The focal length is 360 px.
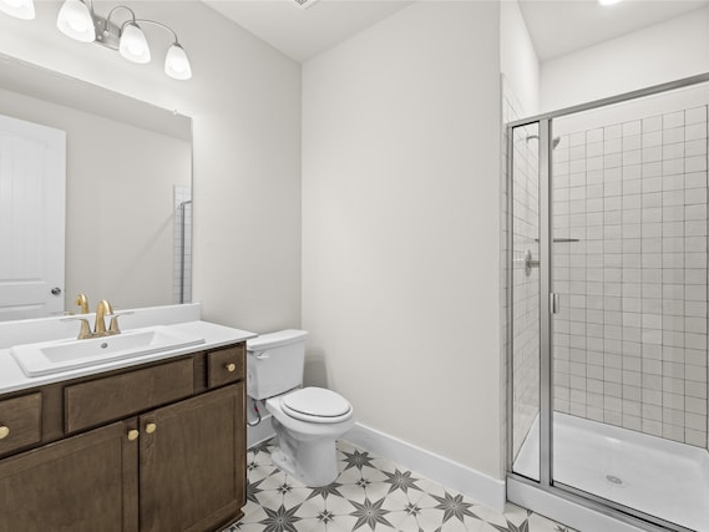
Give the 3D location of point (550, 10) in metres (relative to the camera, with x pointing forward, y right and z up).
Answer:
(2.02, 1.11, 1.44)

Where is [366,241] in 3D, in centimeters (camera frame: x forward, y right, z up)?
(223, 8, 16)

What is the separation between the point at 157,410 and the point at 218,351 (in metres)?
0.30

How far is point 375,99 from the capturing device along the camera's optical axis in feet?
7.14

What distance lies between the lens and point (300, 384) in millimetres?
2245

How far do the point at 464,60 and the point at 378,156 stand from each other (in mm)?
661

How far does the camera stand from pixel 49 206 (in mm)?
1483

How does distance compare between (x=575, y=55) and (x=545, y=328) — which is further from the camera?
(x=575, y=55)

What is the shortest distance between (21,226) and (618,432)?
310cm

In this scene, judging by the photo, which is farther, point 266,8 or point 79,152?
point 266,8

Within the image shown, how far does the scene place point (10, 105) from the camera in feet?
4.58

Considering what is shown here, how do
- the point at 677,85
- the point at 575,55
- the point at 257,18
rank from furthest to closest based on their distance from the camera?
the point at 575,55
the point at 257,18
the point at 677,85

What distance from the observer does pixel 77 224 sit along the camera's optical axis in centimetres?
156

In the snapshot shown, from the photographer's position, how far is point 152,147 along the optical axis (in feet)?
5.95

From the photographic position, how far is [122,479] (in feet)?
3.95

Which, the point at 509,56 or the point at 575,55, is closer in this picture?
the point at 509,56

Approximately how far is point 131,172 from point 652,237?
2673 millimetres

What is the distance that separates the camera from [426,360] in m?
1.97

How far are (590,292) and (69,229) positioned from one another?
8.85 ft

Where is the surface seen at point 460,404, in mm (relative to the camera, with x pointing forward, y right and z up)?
(1843, 546, -714)

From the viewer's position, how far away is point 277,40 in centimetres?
230

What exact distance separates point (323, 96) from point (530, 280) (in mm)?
1776

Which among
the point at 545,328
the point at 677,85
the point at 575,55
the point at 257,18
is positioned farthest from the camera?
the point at 575,55
